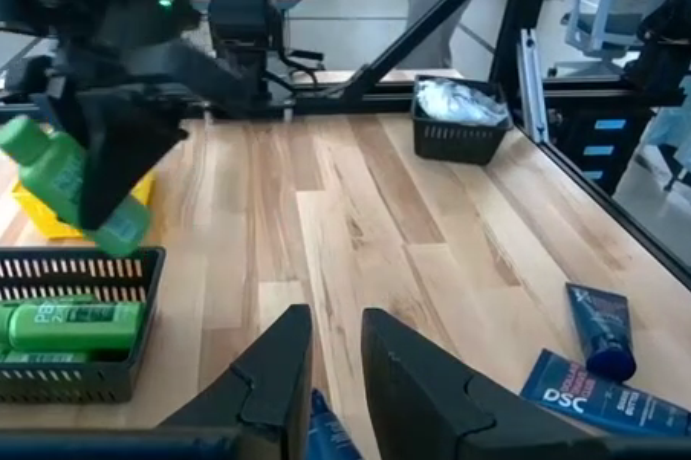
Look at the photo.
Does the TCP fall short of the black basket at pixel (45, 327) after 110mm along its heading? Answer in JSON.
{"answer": true}
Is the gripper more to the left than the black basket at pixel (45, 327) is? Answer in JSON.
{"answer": false}
